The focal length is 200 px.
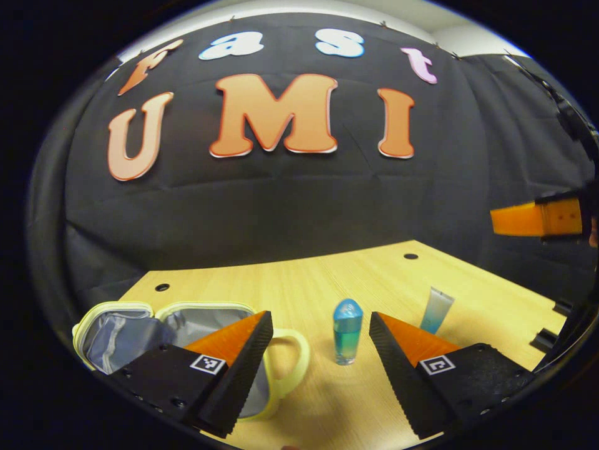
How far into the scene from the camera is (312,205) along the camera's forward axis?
619 mm

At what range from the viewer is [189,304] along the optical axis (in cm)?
34.5

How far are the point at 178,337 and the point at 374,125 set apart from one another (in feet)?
2.770

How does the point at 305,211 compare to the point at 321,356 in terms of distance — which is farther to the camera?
the point at 305,211

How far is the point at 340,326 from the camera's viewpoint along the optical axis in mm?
212

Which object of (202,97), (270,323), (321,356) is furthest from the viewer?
(202,97)

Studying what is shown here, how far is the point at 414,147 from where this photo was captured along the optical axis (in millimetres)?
602

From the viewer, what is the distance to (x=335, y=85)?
1.624 ft

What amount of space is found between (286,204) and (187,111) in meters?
0.464

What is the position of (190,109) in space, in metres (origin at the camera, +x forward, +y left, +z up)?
(0.431, 0.333, 0.382)

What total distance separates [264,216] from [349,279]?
329 mm

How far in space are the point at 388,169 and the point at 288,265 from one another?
0.504 metres

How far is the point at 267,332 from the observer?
0.127 metres

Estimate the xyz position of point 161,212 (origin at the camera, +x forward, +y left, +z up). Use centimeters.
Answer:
(54.5, 45.6, 5.0)

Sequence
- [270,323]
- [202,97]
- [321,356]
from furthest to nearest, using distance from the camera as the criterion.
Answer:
[202,97] → [321,356] → [270,323]

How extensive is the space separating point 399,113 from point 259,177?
55.7cm

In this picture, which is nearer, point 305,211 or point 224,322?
point 224,322

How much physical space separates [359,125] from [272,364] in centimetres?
72.8

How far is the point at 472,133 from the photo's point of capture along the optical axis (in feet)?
1.944

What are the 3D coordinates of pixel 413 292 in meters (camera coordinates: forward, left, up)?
(0.409, -0.278, -0.192)

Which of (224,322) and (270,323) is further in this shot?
(224,322)

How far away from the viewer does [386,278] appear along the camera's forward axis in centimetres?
49.8

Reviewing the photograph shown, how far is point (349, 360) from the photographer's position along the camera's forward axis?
235mm
